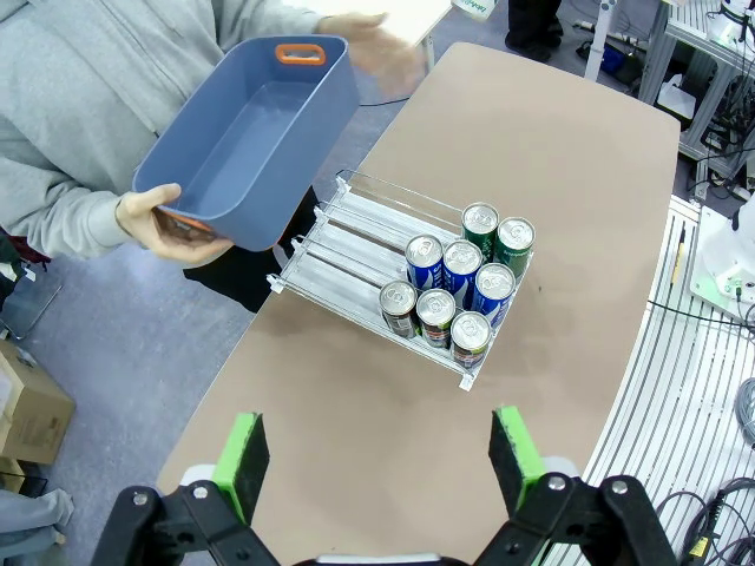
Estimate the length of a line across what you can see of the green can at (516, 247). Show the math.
Real size: about 4.9 cm
Edge pixels: (496, 242), (530, 252)
Size in pixels = sqrt((530 - 496)^2 + (252 - 242)^2) = 35 px
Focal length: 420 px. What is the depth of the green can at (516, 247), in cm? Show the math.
Distance from the camera = focal length * real size / size in pixels = 420 * 4.9 / 35 = 58.8 cm
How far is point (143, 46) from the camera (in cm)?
45.8
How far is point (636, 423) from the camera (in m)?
0.67
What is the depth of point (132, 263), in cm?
192.5
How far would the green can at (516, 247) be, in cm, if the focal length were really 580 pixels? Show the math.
Distance from the camera = focal length * real size / size in pixels = 580 * 4.9 / 35 = 81.2 cm
